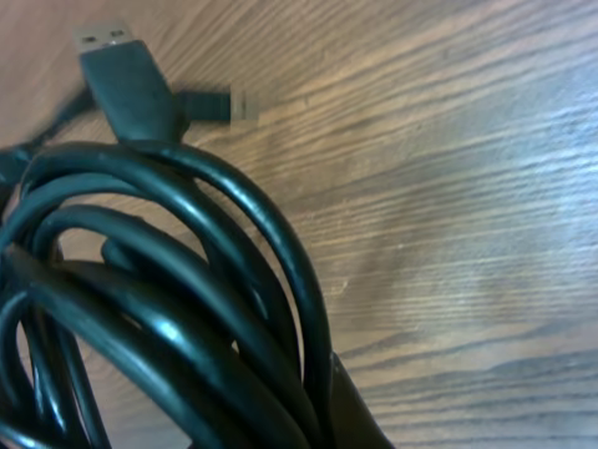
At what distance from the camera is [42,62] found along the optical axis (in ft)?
1.789

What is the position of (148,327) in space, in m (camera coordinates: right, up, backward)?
(-0.025, -0.017, -0.067)

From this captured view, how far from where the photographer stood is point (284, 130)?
0.921 ft

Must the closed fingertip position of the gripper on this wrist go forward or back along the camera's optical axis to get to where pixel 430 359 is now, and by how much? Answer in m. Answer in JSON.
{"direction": "forward", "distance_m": 0.118}

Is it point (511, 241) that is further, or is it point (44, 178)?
point (511, 241)

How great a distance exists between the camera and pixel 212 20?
33.2cm

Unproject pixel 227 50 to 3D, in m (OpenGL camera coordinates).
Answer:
(-0.056, 0.138, -0.319)

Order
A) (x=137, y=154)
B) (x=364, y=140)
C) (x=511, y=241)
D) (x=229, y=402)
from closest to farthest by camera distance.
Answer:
(x=229, y=402), (x=137, y=154), (x=511, y=241), (x=364, y=140)

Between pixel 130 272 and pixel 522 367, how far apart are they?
0.609 ft

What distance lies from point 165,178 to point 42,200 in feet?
0.108

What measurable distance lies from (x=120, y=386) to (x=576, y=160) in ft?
1.372

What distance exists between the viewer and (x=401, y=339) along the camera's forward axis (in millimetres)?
224

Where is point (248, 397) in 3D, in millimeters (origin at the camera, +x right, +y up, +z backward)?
(-8, -27, -62)

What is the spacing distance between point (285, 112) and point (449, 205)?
0.131 m

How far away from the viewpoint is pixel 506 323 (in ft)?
0.628

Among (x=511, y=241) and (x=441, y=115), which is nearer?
(x=511, y=241)

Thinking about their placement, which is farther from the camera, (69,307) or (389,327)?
(389,327)

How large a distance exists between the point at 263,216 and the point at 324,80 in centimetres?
20.3

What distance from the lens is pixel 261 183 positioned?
0.960ft

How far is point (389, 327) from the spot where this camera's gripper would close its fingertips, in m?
0.144

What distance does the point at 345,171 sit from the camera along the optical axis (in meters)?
0.249

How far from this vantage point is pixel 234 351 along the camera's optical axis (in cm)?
6.8

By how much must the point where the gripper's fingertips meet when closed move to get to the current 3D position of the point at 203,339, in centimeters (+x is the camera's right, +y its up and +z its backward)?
(-1.7, 1.6, 2.9)

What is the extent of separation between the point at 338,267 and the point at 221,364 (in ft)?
0.625

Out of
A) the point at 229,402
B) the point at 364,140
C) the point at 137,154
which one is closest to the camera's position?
the point at 229,402

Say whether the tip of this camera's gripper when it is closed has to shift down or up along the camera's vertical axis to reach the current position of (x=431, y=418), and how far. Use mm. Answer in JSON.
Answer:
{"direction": "down", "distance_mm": 68}

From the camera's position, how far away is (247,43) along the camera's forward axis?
0.306 meters
